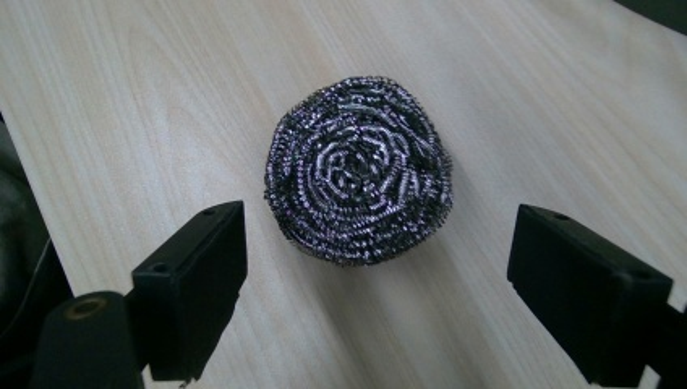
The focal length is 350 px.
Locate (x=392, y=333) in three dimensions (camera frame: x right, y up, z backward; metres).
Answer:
(0.019, -0.052, -0.131)

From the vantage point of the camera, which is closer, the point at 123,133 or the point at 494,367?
the point at 494,367

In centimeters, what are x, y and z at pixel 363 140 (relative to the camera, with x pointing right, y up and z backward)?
(0.6, 1.6, -10.1)

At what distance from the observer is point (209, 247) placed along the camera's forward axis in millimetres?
74

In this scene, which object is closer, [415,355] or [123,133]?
[415,355]

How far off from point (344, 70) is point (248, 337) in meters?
0.11

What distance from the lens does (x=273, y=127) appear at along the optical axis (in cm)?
14.6

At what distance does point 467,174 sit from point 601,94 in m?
0.06

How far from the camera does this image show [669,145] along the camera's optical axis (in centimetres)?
13.2

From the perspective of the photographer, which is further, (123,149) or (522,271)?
(123,149)

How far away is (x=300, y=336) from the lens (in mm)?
134

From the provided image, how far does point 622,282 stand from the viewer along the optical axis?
0.06m

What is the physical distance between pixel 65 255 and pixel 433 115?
0.16 m

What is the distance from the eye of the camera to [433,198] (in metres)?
0.10

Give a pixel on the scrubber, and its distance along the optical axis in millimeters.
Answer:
(358, 190), 99 millimeters

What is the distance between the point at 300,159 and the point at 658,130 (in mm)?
137

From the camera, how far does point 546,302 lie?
0.08 metres

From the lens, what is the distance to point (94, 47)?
0.515 ft
